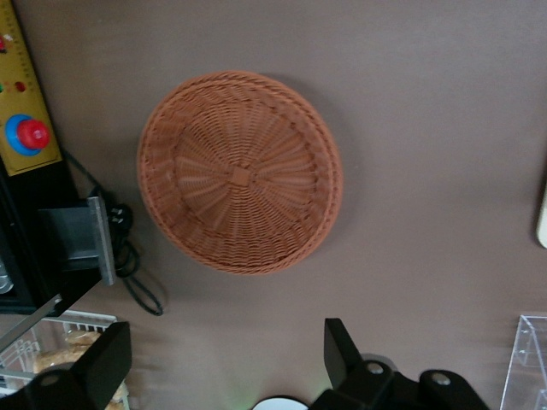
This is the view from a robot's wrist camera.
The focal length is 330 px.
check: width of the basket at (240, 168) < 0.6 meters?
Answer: Yep
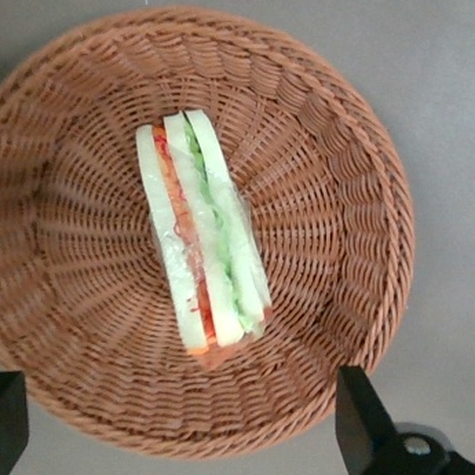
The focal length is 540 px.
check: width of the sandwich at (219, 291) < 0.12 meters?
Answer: Yep
